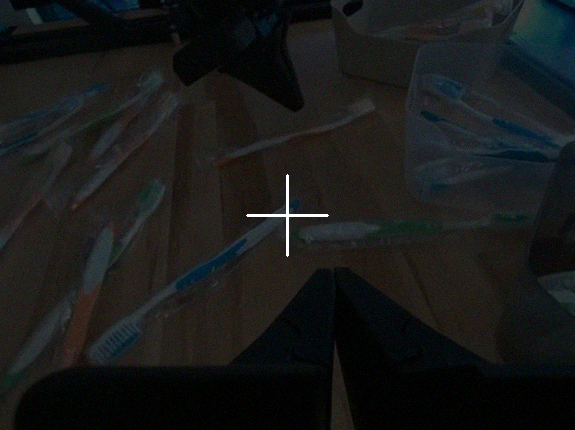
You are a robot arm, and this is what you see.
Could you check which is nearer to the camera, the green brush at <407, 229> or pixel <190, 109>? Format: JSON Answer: {"result": "green brush at <407, 229>"}
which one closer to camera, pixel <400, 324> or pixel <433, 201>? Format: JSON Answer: {"result": "pixel <400, 324>"}
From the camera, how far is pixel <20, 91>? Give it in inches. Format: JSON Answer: {"result_in": 21.2}
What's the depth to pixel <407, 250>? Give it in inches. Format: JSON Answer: {"result_in": 11.3}
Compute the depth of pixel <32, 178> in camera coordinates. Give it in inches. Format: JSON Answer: {"result_in": 15.2}
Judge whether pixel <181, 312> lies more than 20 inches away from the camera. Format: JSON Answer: {"result": false}
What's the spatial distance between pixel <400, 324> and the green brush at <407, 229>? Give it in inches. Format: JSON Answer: {"result_in": 9.3}
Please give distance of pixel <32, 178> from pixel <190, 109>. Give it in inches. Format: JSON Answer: {"result_in": 7.1}
